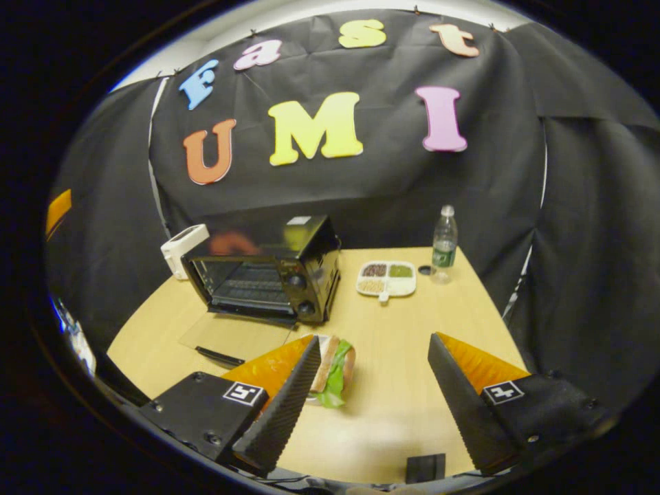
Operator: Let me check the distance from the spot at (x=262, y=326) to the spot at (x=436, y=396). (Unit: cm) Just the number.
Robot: 39.9
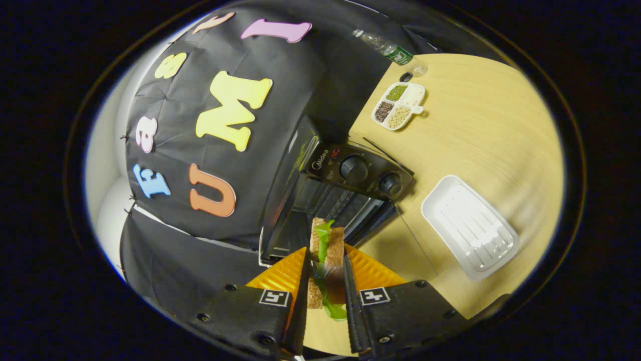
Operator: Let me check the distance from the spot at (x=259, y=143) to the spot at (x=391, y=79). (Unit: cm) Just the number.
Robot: 55.0
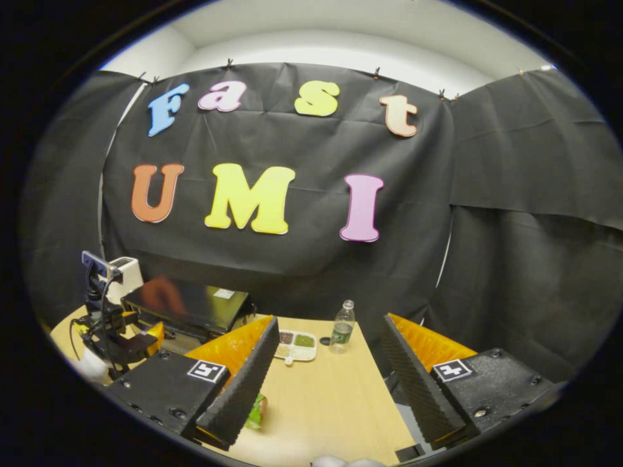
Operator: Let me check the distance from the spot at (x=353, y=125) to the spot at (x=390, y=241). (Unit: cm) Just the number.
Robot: 58.7
